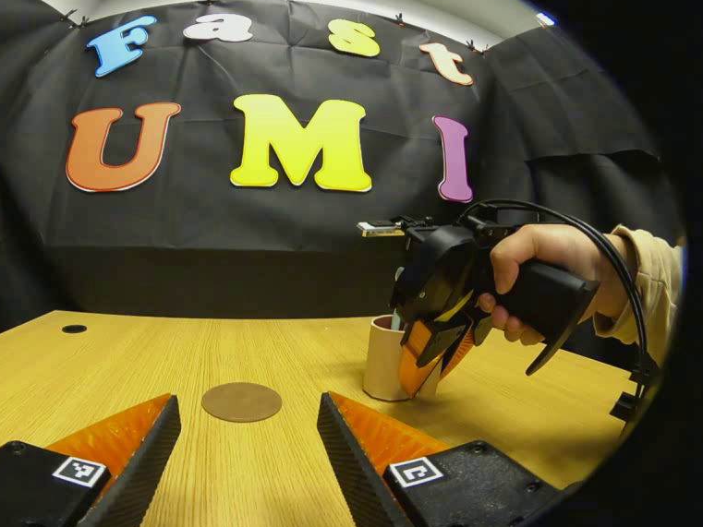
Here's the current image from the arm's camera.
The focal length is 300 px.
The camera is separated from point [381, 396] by 29.7 cm.
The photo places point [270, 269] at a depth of 62.1 cm.
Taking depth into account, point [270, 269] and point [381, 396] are 41.8 cm apart.
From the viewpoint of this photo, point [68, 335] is 29.7 cm away.
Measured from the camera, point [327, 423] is 12.9 cm away.
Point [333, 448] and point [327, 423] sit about 1.7 cm from each other.
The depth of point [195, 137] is 54.7 cm.
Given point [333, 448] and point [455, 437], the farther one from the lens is point [455, 437].
